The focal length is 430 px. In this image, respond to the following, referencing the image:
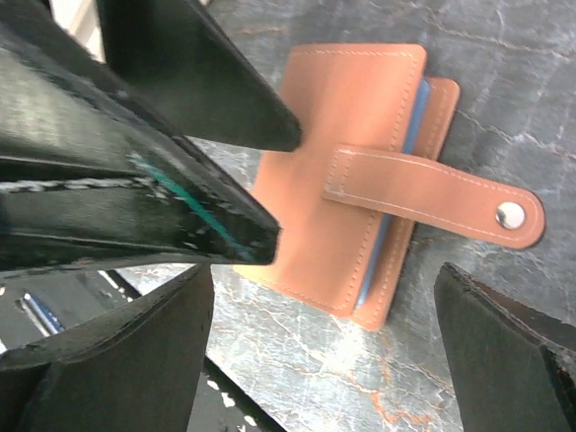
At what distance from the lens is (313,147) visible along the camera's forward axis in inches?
6.82

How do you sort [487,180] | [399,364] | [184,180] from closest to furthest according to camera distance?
[184,180] < [487,180] < [399,364]

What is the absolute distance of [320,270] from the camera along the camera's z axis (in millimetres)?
162

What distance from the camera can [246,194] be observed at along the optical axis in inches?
4.27

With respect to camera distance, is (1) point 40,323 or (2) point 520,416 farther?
(1) point 40,323

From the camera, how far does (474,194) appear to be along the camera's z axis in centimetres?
14.2

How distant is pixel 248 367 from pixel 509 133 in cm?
16.2

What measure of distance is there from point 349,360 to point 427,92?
0.116 meters

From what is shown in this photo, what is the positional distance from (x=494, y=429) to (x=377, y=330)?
0.275ft

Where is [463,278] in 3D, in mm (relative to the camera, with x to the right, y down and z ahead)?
(52, 18, 121)

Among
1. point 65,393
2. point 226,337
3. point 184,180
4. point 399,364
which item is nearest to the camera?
point 65,393

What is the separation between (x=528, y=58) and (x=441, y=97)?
3.3 cm

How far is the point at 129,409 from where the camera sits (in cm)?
8.9

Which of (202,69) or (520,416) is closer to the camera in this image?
(520,416)

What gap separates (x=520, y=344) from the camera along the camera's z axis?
0.262 ft

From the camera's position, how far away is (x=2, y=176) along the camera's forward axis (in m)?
0.098

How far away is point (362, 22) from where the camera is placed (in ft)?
0.629

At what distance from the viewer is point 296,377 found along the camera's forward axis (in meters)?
0.199

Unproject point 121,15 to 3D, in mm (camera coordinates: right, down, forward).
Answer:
(-57, -70, 155)

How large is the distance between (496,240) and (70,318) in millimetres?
290

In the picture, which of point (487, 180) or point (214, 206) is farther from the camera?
point (487, 180)

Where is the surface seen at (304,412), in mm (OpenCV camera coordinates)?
(8, 91, 195)

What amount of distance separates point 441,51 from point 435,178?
0.062m
